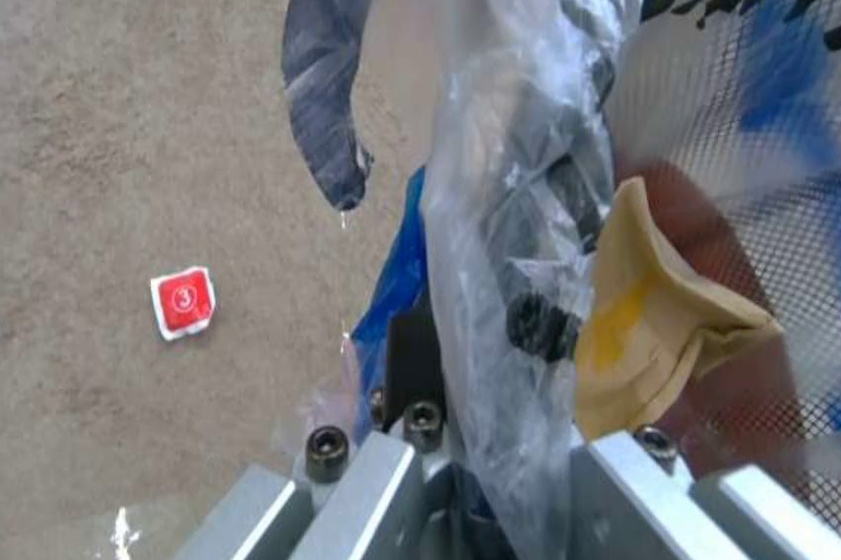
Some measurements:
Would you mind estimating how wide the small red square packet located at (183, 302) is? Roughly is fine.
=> Somewhere near 5 cm.
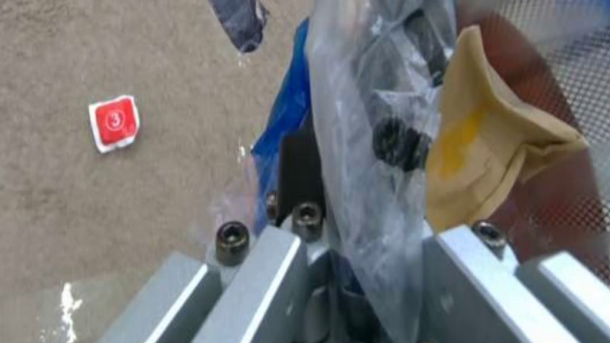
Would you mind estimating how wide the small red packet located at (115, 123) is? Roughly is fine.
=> Somewhere near 5 cm.
